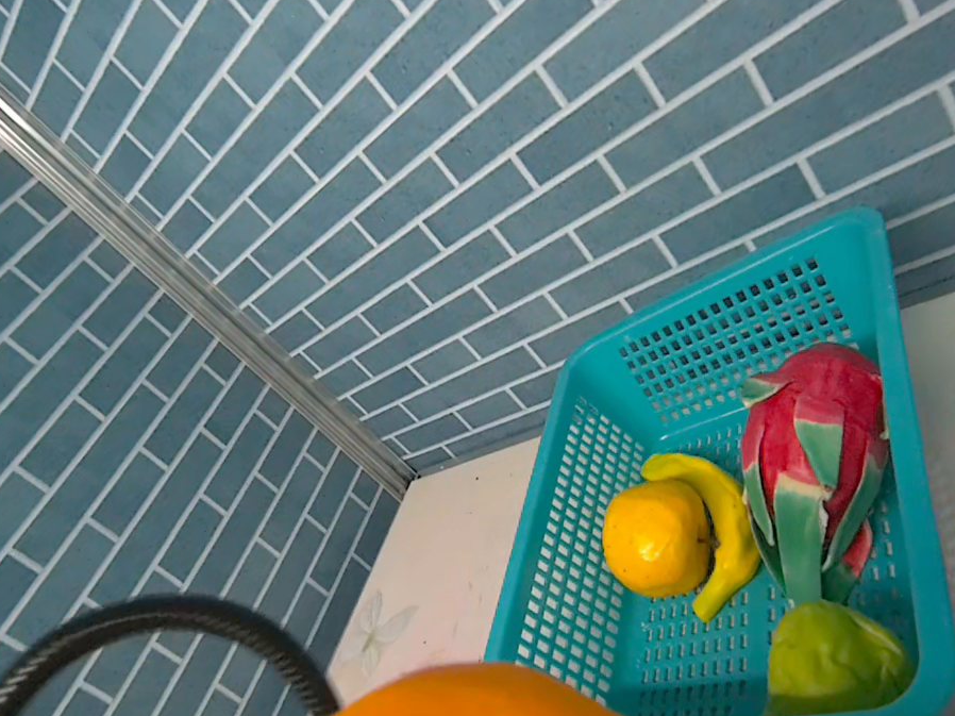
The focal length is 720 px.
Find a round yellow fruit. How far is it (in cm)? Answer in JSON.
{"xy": [653, 530], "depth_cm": 47.8}
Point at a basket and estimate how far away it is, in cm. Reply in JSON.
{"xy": [647, 397], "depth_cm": 63.0}
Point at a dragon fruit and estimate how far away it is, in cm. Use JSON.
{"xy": [817, 442], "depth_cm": 41.1}
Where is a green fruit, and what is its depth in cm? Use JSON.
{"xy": [838, 659], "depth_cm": 34.2}
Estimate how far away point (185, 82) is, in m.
0.677
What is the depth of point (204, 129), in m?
0.709
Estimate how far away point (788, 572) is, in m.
0.421
